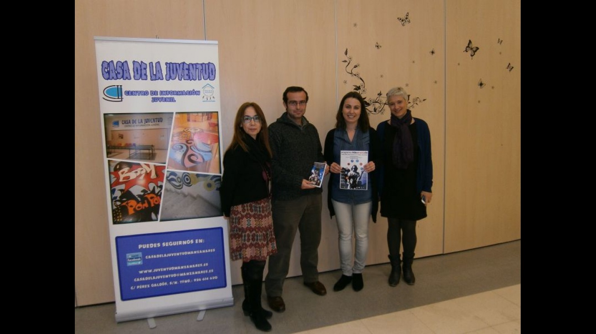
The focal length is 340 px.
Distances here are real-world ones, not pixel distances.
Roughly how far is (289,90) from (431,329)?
2.09 metres

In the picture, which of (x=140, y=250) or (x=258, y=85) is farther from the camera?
(x=258, y=85)

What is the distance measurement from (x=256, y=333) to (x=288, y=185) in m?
1.10

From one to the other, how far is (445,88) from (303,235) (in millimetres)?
2328

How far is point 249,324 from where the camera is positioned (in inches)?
101

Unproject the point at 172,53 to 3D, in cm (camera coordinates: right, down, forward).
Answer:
(-93, -84, 250)

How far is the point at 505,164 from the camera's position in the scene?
13.8 feet

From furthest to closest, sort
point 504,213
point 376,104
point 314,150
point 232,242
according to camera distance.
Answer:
point 504,213 → point 376,104 → point 314,150 → point 232,242

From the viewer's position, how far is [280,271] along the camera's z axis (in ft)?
9.12

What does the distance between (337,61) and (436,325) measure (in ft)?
8.09

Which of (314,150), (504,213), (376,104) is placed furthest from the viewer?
(504,213)

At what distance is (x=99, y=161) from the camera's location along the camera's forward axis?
287 centimetres

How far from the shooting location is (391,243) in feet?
10.4

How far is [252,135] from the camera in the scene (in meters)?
2.45

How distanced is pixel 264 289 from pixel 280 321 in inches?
21.4

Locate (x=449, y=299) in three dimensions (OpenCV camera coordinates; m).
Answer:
(1.29, 1.13, 2.88)

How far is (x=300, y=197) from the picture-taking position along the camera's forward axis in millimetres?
2764

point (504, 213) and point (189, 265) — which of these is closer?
point (189, 265)

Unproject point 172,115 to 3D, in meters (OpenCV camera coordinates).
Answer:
(-0.95, -0.39, 2.55)

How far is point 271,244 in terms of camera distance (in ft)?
8.15

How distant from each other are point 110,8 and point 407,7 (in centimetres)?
283

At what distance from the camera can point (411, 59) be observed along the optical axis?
3615 millimetres
